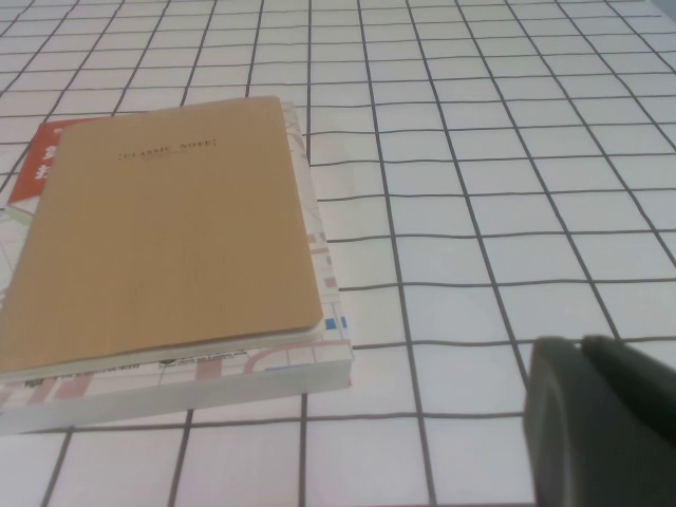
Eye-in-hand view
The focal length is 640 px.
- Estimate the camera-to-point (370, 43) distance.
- 0.560 m
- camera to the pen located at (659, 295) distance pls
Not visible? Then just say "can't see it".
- can't see it
